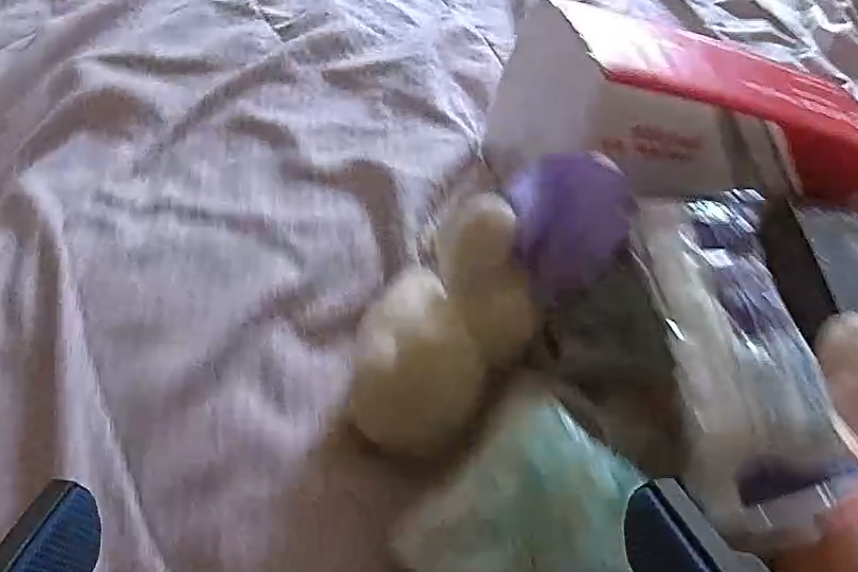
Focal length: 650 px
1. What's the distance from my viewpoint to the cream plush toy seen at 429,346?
roughly 15.7 cm
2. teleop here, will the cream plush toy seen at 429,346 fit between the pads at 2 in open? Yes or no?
yes
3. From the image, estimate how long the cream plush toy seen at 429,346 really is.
roughly 6.5 cm
